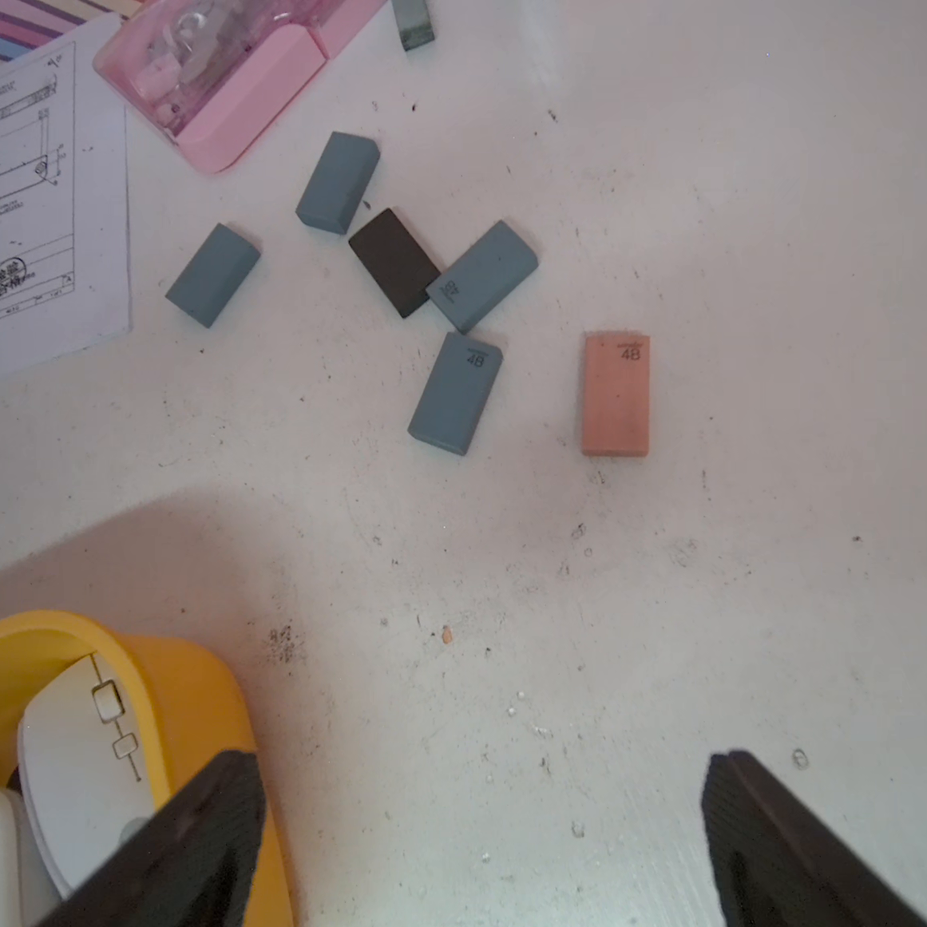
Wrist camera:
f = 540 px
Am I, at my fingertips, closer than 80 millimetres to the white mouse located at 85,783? No.
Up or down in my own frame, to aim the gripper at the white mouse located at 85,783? Down.
